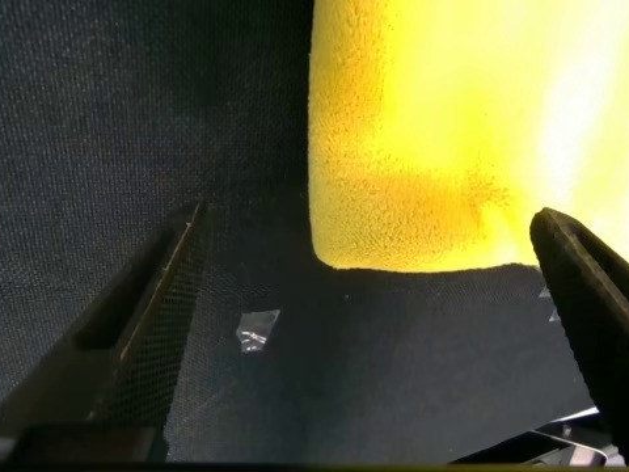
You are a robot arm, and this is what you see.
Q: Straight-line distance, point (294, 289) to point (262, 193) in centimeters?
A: roughly 5.5 centimetres
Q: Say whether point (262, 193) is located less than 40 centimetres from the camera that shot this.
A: yes
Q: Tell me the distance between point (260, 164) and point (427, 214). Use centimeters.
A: roughly 6.4 centimetres
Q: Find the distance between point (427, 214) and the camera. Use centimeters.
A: roughly 13.9 centimetres
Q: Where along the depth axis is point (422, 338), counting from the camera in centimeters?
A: roughly 26.0 centimetres
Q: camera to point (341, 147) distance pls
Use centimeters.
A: roughly 13.1 centimetres
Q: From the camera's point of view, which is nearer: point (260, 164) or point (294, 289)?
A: point (260, 164)
